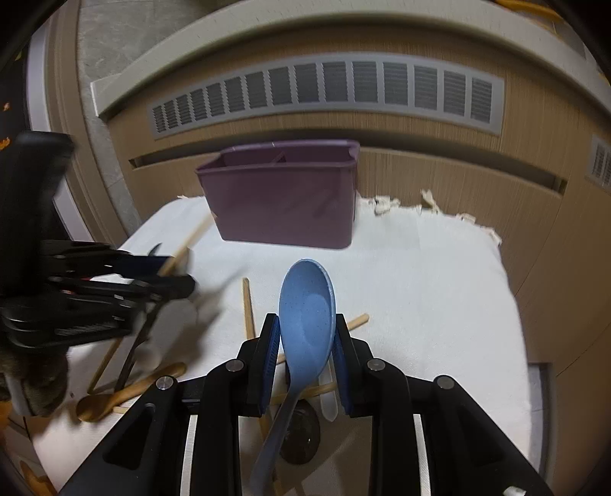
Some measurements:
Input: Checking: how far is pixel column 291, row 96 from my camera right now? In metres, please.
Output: I'd estimate 0.261m.
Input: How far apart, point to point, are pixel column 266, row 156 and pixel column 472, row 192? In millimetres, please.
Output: About 289mm apart.
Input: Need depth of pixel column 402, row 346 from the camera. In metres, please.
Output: Pixel column 402, row 346 sits about 0.174m away.
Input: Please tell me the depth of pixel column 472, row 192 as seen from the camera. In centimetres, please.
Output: Maybe 25.9cm.
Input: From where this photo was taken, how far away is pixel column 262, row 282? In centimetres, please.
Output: Close to 24.5cm.
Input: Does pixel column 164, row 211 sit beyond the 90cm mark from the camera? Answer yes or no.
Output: no
